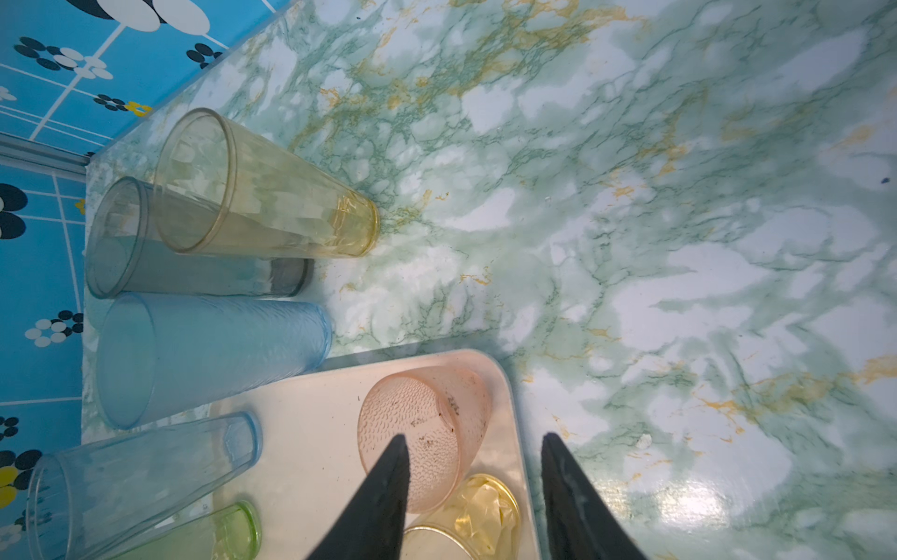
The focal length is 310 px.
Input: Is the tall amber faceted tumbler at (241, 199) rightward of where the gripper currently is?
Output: nope
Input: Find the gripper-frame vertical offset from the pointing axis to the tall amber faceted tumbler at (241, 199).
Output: Go 4.0 cm up.
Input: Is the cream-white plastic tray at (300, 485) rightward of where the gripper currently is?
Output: nope
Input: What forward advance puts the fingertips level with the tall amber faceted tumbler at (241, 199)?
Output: 12.3 cm in the pointing direction.
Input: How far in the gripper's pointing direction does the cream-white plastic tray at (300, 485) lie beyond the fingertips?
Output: Roughly 13.5 cm.
